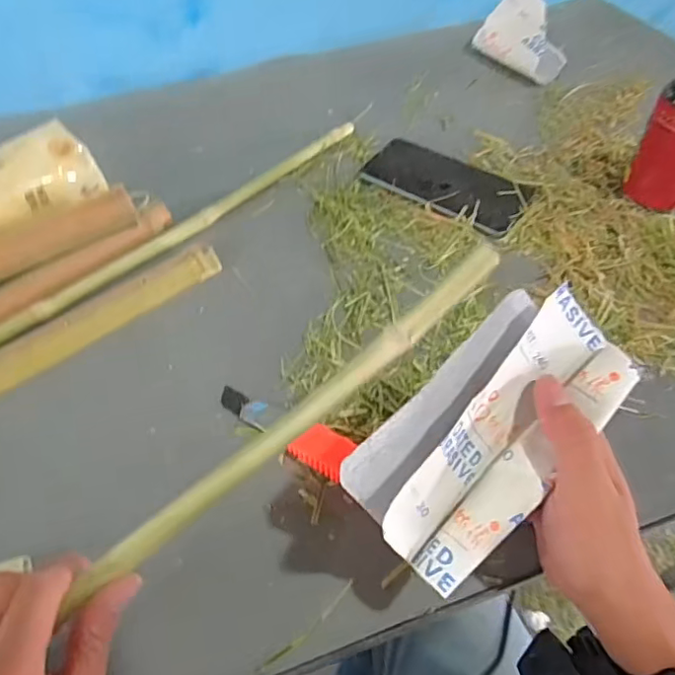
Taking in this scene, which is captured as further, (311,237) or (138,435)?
(311,237)

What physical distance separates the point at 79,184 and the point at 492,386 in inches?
17.21

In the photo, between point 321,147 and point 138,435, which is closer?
point 138,435

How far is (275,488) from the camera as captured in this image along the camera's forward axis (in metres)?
0.383

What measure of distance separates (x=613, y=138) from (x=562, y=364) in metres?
0.405

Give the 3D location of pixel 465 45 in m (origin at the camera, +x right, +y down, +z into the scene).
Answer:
(0.164, -0.375, 0.733)

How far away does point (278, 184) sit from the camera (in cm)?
58.0

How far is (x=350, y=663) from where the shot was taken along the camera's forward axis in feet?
2.332

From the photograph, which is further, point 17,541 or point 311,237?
point 311,237

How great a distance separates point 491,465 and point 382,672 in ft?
1.427

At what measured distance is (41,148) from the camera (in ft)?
1.700

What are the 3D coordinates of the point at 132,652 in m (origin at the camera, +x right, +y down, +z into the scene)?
(-0.115, 0.176, 0.323)

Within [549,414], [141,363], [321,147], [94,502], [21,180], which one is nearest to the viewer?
[549,414]

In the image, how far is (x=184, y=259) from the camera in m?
0.499

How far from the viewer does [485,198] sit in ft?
1.797

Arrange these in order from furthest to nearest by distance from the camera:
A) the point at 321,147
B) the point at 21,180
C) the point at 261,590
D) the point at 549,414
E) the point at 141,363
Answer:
1. the point at 321,147
2. the point at 21,180
3. the point at 141,363
4. the point at 261,590
5. the point at 549,414

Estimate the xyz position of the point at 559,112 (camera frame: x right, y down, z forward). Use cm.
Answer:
(24.9, -25.4, 64.9)

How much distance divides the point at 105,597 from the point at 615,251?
47.0 centimetres

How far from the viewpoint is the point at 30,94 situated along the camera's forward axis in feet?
3.616

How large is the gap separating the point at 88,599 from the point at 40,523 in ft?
0.422

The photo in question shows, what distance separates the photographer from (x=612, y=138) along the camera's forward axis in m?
0.609

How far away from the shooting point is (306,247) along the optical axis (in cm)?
52.5

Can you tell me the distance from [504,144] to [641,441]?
347 mm
